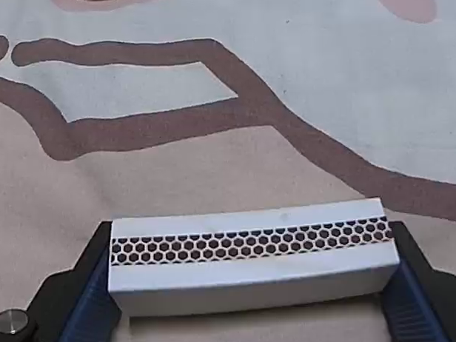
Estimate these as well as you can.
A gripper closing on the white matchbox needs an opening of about 23 mm.
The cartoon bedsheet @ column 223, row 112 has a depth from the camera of 137 mm.
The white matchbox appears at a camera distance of 96 mm.
